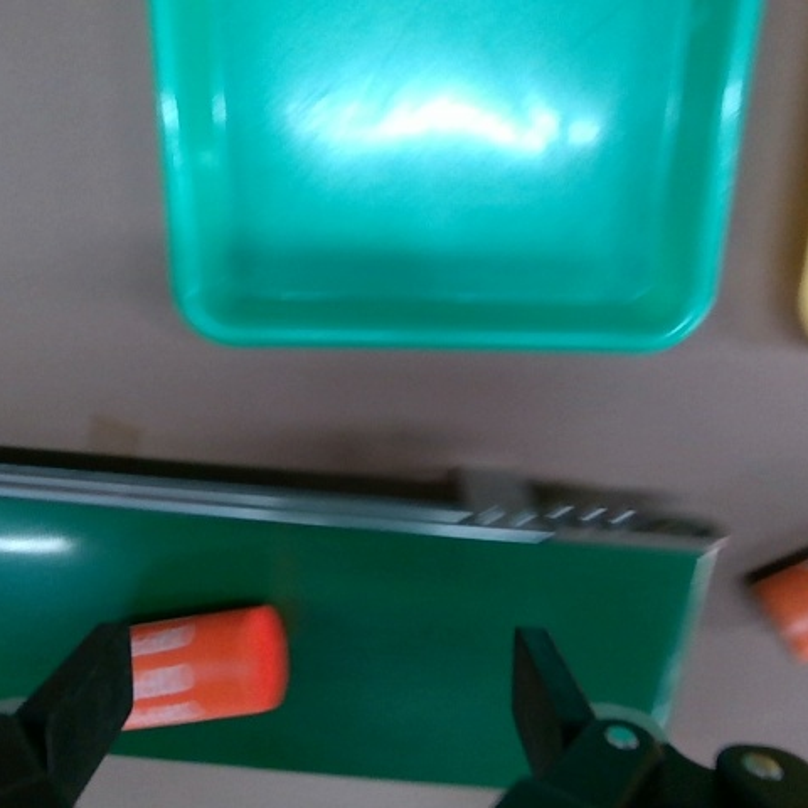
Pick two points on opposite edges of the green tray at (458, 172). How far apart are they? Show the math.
Real size ≈ 25.0 cm
Edges: (165, 175), (733, 175)
Apparent size = 733 − 165 = 568 px
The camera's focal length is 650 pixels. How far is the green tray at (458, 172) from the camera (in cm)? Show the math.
Distance from the camera = focal length × real size / apparent size = 650 × 25.0 / 568 = 28.6 cm
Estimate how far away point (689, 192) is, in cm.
29.4
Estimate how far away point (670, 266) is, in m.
0.307
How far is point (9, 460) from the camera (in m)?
0.368
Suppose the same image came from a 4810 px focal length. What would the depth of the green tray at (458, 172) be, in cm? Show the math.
Distance from the camera = focal length × real size / apparent size = 4810 × 25.0 / 568 = 211.7 cm
